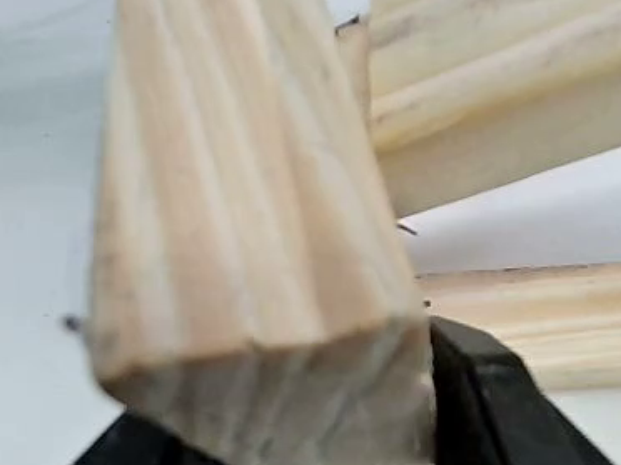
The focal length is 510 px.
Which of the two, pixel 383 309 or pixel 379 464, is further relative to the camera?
pixel 379 464

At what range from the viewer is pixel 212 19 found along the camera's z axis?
0.075m

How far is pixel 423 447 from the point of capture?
3.05 inches

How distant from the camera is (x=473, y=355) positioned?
0.069 meters

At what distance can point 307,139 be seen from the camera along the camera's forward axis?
6.4 cm

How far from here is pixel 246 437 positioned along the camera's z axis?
0.212 ft

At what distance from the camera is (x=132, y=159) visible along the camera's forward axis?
6.4 cm

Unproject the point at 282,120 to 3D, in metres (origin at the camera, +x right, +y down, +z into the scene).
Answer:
(-0.003, -0.014, 0.066)

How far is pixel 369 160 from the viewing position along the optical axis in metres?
0.064

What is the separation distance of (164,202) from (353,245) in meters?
0.022

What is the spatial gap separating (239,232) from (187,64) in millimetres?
27

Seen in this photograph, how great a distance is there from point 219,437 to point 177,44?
53mm

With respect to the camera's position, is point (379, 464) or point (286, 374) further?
point (379, 464)

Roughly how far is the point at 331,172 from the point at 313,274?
0.014m

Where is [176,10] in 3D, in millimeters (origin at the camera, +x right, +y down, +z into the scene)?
(-19, -31, 77)

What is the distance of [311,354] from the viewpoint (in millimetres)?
53

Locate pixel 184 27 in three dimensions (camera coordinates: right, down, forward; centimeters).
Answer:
(-1.7, -2.8, 7.5)

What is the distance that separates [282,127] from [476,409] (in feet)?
0.144

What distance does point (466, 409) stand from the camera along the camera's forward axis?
6.5cm
